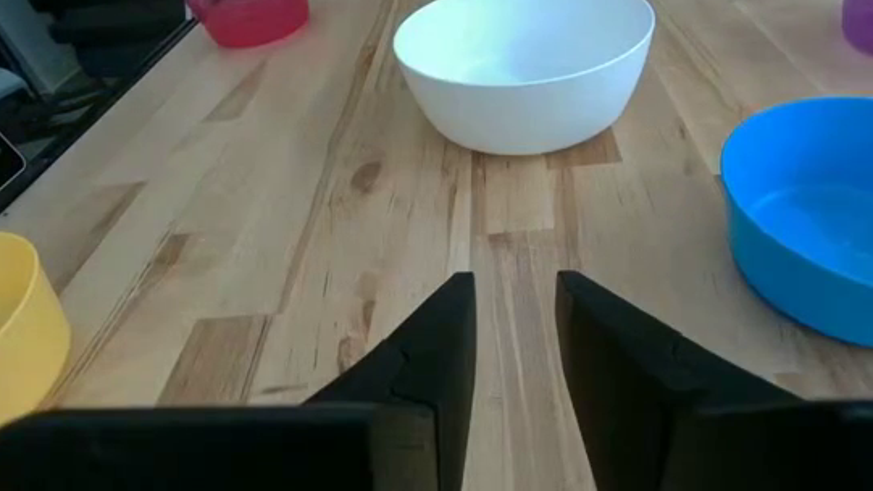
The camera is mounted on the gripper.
Q: For alignment with the blue bowl at 852,178, what lateral step should the arm take? In centimetres, please. Positive means left.
A: -18.0
Q: With a tolerance of 1.7 cm, is the gripper pointed at the white bowl at 522,52? Yes or no?
A: no
Q: I need to line up with the yellow bowl at 8,335. How far sideways? In centimetres, please. Positive means left.
A: 19.5
Q: Going 6 cm along the direction the fingers point: short of the blue bowl at 852,178 still? Yes or no?
A: yes
Q: Operator here: in the gripper camera, should I jog up or down to aim at the yellow bowl at 8,335?
A: down
Q: how far ahead of the gripper tips is the white bowl at 522,52 along its axis
In centimetres, please.
A: 31.7
Q: In gripper-forward terms, how far away is the yellow bowl at 8,335 from the tips? In centimetres, please.
A: 8.1
